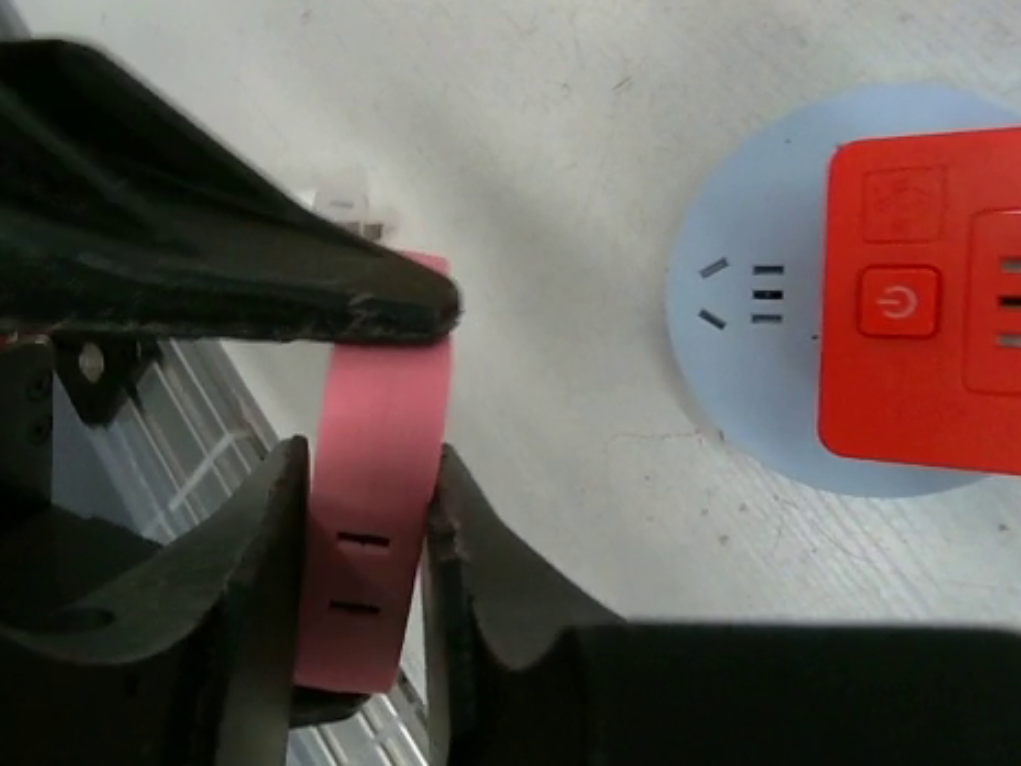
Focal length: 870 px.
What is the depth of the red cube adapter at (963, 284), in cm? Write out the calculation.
True size ≈ 5.8 cm
Edges: (963, 133), (963, 467)
Size in the image = 467 - 133 = 334 px
Depth = focal length · true size / size in the image = 870 · 5.8 / 334 = 15.1 cm
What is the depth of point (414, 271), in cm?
11.9
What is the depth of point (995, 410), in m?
0.146
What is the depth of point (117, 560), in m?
0.164
